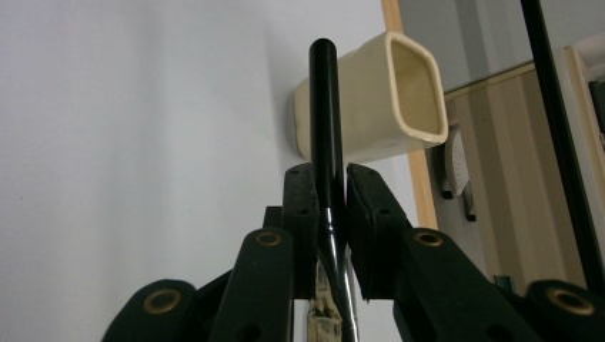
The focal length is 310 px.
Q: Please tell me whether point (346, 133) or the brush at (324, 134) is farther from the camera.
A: point (346, 133)
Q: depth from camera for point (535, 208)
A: ~45.0 inches
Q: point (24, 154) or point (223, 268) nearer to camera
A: point (24, 154)
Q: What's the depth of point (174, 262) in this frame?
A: ~7.8 inches
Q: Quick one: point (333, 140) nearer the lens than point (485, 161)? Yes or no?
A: yes
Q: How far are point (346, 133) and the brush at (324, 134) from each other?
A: ~5.7 inches
